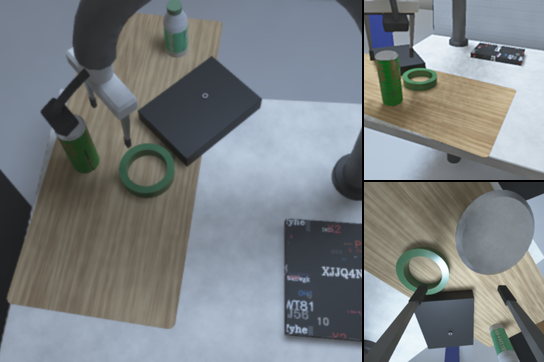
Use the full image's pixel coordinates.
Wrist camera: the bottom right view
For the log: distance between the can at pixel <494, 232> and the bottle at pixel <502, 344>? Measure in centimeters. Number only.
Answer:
31.4
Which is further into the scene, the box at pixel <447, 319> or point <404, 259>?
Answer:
box at pixel <447, 319>
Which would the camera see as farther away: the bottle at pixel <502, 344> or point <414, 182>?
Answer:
bottle at pixel <502, 344>
